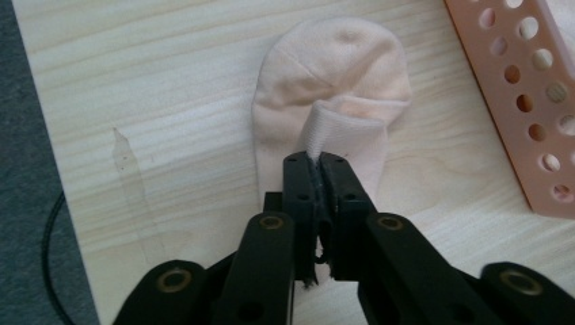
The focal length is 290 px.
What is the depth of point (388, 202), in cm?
15.1
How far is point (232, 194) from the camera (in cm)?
14.5
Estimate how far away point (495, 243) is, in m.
0.153
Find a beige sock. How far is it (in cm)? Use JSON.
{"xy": [334, 90], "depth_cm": 14.1}
